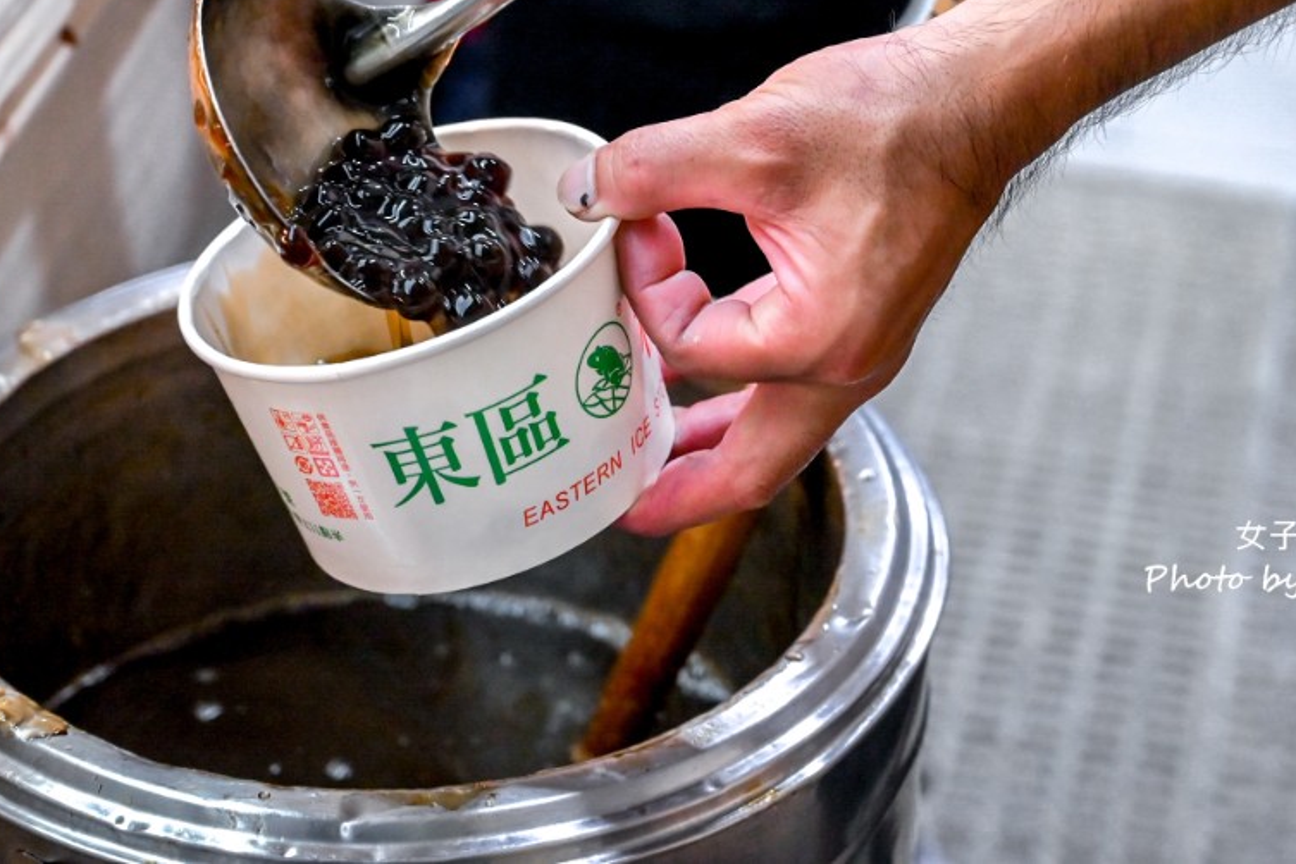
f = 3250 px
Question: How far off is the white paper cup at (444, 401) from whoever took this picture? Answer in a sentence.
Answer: That's 35.1 inches.

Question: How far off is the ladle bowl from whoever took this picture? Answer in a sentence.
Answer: That's 38.3 inches.

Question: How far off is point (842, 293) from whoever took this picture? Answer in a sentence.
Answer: That's 36.2 inches.

